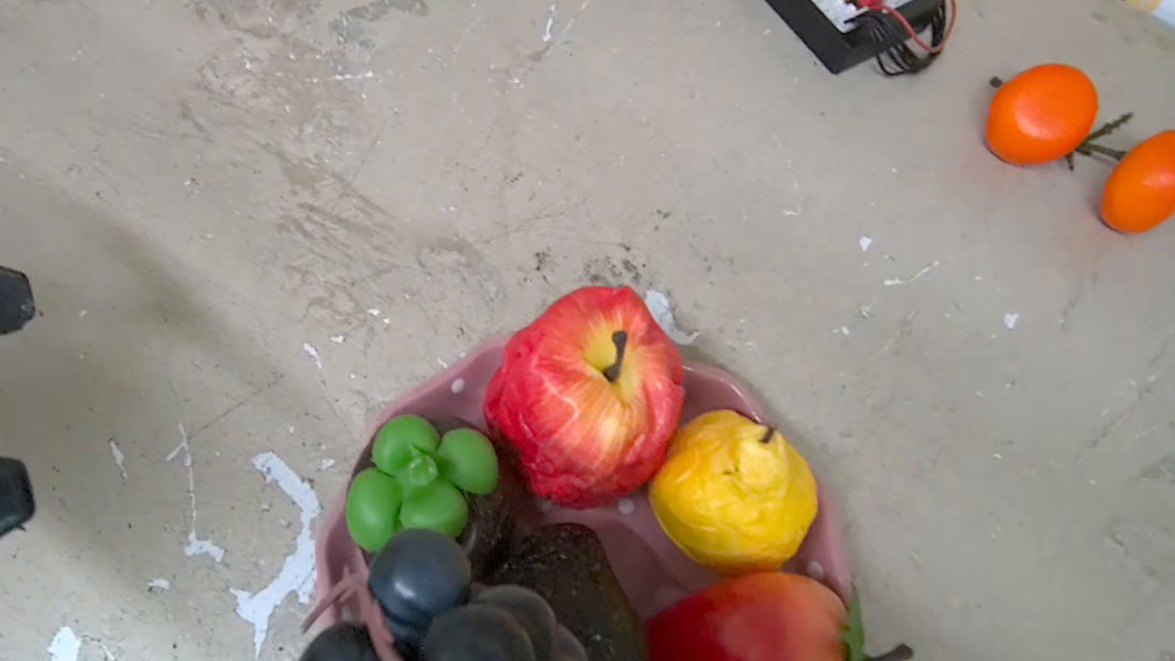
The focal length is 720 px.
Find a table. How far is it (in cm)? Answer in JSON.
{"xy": [238, 109], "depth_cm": 36.4}
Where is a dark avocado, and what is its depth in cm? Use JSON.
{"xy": [582, 605], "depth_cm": 22.1}
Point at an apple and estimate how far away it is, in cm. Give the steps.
Location: (582, 395)
Opposite edges: (535, 320), (648, 481)
Apparent span = sqrt((648 - 535)**2 + (481 - 320)**2) = 197 px
True span ~ 6.3 cm
Depth = focal length * true span / apparent span = 720 * 6.3 / 197 = 23.0 cm
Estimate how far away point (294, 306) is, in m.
0.324
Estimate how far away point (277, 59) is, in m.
0.376
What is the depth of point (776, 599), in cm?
23.1
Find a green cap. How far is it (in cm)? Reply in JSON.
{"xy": [420, 478], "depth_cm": 22.3}
